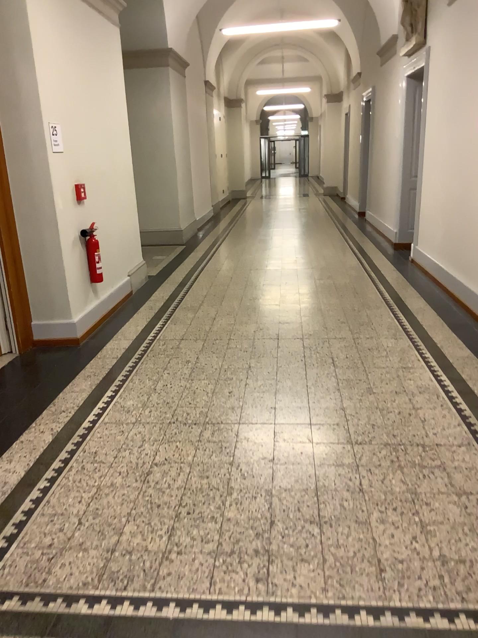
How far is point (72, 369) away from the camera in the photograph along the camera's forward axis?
3.85m

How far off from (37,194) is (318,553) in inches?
129

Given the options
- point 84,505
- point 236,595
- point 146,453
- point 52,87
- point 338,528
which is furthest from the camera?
point 52,87

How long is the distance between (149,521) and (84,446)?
0.75 meters

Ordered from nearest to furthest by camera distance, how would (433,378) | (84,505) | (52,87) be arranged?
(84,505) → (433,378) → (52,87)

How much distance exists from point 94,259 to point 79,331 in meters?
0.67

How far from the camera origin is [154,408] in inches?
126

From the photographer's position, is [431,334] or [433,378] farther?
[431,334]

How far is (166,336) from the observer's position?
4.43 metres

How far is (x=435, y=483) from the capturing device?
2381 millimetres

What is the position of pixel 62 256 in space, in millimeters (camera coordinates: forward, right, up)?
(4215, -1398, 439)

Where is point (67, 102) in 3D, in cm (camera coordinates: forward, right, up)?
(443, -143, 175)

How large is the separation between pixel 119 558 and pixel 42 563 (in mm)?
288

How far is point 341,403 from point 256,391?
55 centimetres

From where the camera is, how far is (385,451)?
8.68ft

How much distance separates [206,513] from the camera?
7.36 feet

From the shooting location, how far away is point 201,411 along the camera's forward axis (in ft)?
10.3

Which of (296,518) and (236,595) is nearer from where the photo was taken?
(236,595)

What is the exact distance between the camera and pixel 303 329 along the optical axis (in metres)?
4.48

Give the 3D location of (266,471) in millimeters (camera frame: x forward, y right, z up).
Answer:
(2525, 135, -757)

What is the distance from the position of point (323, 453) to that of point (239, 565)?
2.78 ft

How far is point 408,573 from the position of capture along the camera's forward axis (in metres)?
1.89

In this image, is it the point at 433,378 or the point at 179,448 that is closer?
the point at 179,448
